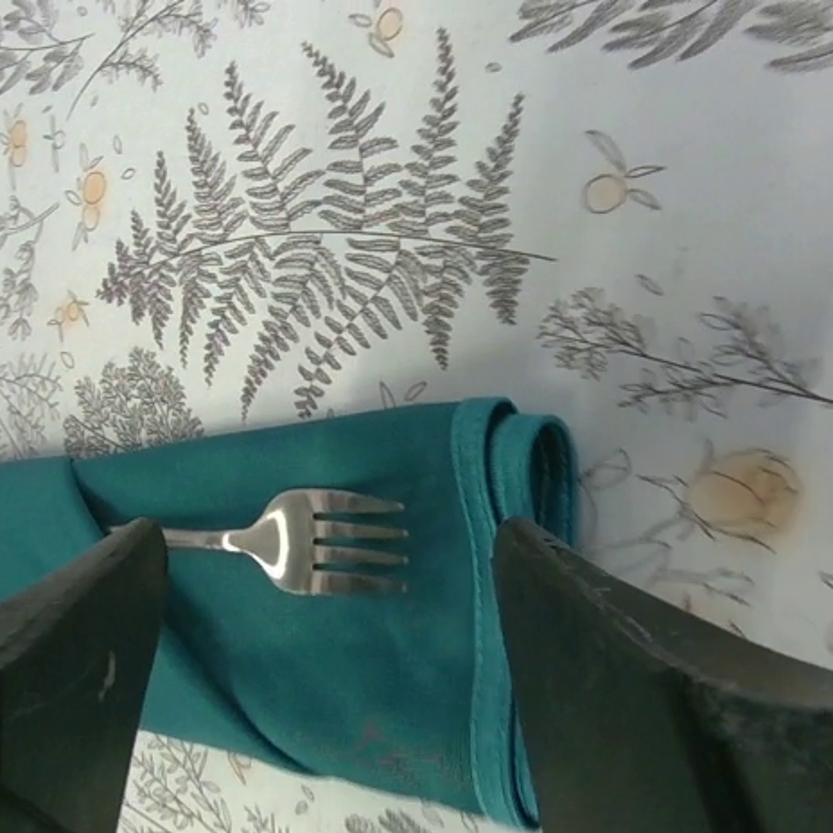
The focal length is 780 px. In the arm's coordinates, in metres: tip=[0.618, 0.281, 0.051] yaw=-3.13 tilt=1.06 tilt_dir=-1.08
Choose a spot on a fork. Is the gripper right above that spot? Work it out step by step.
Fork: at (309, 541)
Spot straight below the gripper: (415, 523)
Error right in the picture ≈ -0.028 m
Error up in the picture ≈ -0.006 m
Picture right, in the arm's axes = (cos(yaw), sin(yaw)) = (cos(-3.13), sin(-3.13)) = (-1.000, -0.012)
Picture up, in the arm's axes = (-sin(yaw), cos(yaw)) = (0.012, -1.000)
Move = error right × picture right + error up × picture up = -0.028 × (-1.000, -0.012) + (-0.006) × (0.012, -1.000) = (0.028, 0.006) m
Goal = tip + move = (0.618, 0.281) + (0.028, 0.006) = (0.646, 0.287) m
Length of the move = √(0.028² + 0.006²) = 0.029 m
Lined up (within 0.02 m)? 0.029 ≥ 0.02, so no
